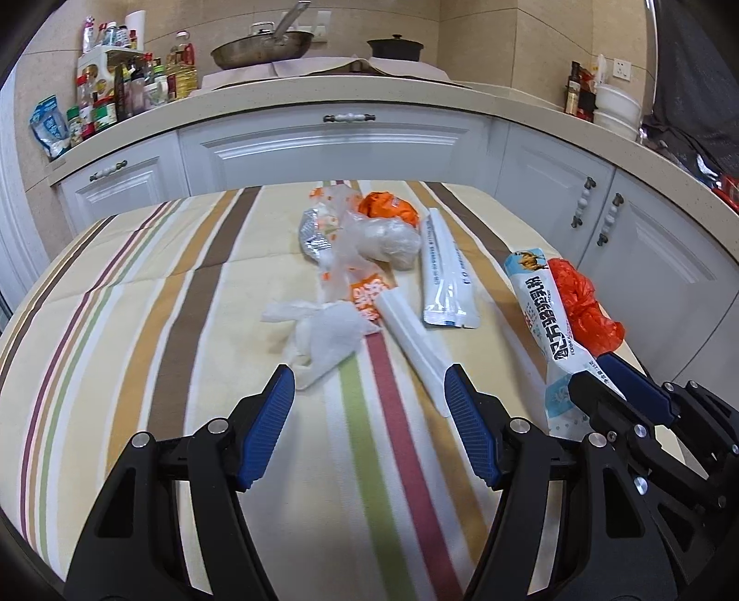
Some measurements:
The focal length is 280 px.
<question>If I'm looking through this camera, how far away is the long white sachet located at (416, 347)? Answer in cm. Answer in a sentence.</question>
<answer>Relative to the camera, the long white sachet located at (416, 347) sits at a depth of 16.4 centimeters.</answer>
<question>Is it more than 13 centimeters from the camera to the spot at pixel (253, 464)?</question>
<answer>no</answer>
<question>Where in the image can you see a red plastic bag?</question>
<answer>(584, 305)</answer>
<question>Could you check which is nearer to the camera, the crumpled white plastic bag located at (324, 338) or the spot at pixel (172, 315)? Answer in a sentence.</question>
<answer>Looking at the crumpled white plastic bag located at (324, 338) and the spot at pixel (172, 315), what sits nearer the lens is the crumpled white plastic bag located at (324, 338).</answer>
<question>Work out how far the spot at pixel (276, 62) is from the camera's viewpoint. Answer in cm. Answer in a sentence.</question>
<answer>The camera is separated from the spot at pixel (276, 62) by 52.1 centimeters.</answer>
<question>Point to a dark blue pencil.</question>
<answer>This image doesn't seem to have a dark blue pencil in it.</answer>
